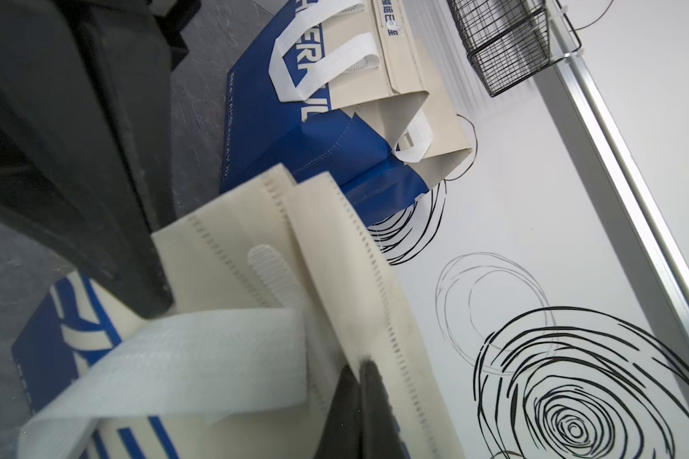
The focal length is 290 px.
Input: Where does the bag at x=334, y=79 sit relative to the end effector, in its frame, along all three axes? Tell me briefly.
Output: 2.6 centimeters to the left, 7.3 centimeters up and 23.3 centimeters forward to reach the bag at x=334, y=79.
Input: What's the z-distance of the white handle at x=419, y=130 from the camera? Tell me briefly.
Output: 33.9 centimeters from the camera.
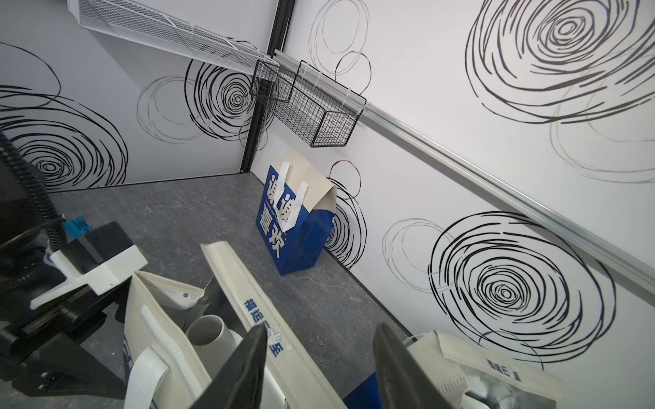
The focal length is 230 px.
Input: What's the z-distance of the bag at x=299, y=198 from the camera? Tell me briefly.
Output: 53.5 centimeters from the camera.
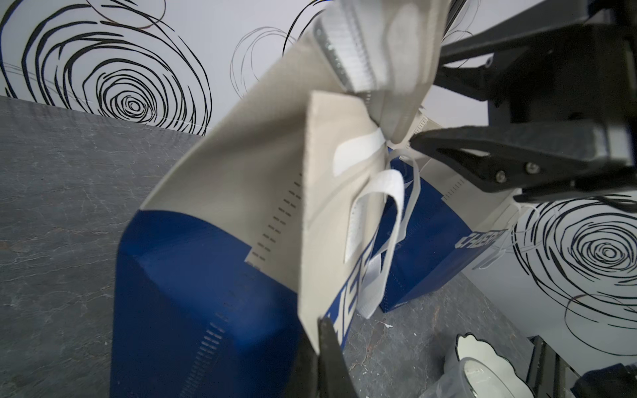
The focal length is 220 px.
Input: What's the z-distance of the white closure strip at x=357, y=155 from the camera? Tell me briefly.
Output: 7.7 centimeters from the camera.
